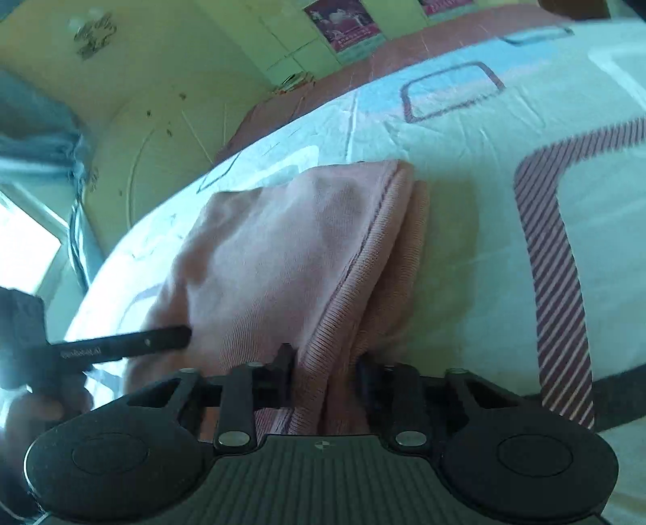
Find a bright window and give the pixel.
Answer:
(24, 242)

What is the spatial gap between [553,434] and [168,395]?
0.337 feet

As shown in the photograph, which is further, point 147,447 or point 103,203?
point 103,203

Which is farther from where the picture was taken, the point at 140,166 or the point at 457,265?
the point at 140,166

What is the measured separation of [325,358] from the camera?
0.112 m

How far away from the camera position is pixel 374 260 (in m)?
0.126

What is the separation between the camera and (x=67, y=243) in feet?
2.997

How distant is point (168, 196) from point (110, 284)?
0.788m

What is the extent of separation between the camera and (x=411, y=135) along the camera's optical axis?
234 mm

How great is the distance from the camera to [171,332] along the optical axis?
7.16 inches

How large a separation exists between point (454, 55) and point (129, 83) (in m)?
1.627

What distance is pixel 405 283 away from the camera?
136 mm

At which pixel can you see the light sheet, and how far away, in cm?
(464,161), 18.4 cm

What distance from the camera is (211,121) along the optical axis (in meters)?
1.538

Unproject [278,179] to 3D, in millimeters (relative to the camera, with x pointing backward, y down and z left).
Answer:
(-334, -116, 53)

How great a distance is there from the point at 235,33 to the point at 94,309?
2.312 m

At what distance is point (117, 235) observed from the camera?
1.032m

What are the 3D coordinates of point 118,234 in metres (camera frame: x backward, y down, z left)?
(-1.036, -0.188, 0.858)

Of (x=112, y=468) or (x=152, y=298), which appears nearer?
(x=112, y=468)
